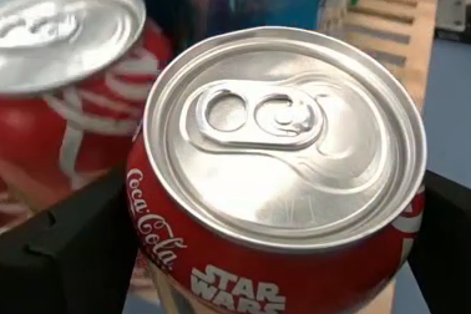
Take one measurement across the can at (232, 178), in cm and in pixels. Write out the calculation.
Real size: about 5.8 cm
Edge pixels: (127, 178), (423, 178)
Apparent size = 423 - 127 = 296 px
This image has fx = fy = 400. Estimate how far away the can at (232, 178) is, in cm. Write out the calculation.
Depth = focal length * real size / apparent size = 400 * 5.8 / 296 = 7.8 cm
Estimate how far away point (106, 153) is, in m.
0.12
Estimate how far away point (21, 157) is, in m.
0.11
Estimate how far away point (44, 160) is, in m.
0.12
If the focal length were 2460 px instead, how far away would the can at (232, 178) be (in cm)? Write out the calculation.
Depth = focal length * real size / apparent size = 2460 * 5.8 / 296 = 48.2 cm
